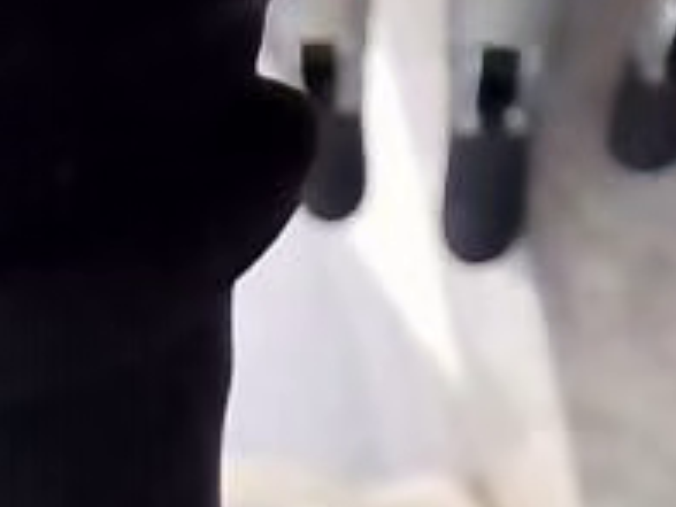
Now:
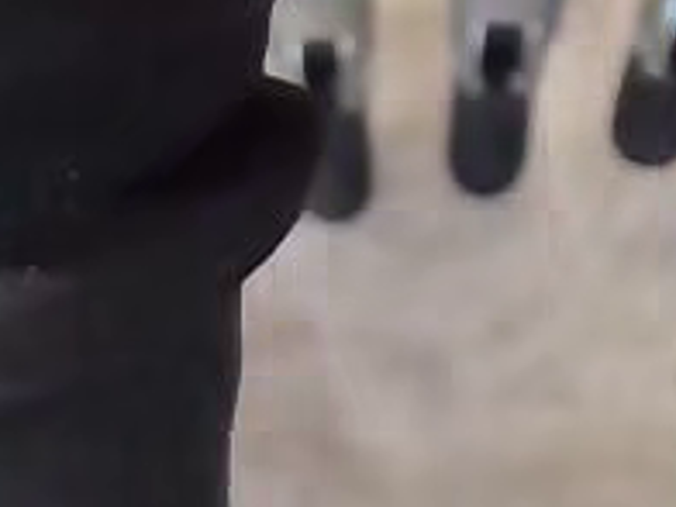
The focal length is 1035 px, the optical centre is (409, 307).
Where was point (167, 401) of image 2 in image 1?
on the gripper
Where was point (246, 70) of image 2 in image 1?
on the gripper
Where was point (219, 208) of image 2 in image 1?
on the gripper
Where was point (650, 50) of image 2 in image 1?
on the gripper
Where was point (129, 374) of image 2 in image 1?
on the gripper
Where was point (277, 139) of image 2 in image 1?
on the gripper
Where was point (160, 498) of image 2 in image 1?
on the gripper
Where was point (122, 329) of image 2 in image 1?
on the gripper
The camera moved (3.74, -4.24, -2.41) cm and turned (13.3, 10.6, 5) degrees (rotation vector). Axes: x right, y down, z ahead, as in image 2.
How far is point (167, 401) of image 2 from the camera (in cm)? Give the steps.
In image 1: it moves with the camera, so can't triangulate
Estimated depth: about 6.7 cm
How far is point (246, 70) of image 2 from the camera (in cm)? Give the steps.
In image 1: it moves with the camera, so can't triangulate
Estimated depth: about 6.4 cm
